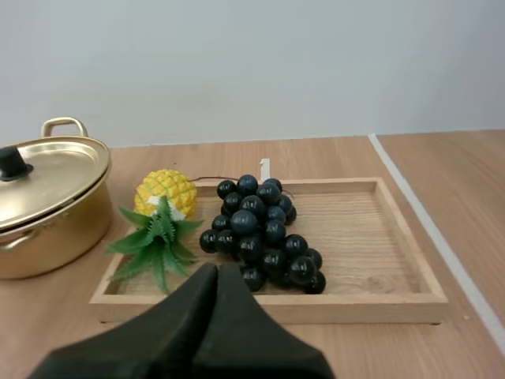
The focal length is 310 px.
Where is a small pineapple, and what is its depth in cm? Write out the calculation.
Location: (164, 193)
Edges: (135, 190), (197, 195)
Size in the image = √((197 − 135)² + (195 − 190)²) = 62 px
Physical size ≈ 5.7 cm
Distance from the camera = focal length × physical size / size in the image = 310 × 5.7 / 62 = 28.5 cm
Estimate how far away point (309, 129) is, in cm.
46.8
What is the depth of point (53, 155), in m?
0.33
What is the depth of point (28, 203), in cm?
25.8
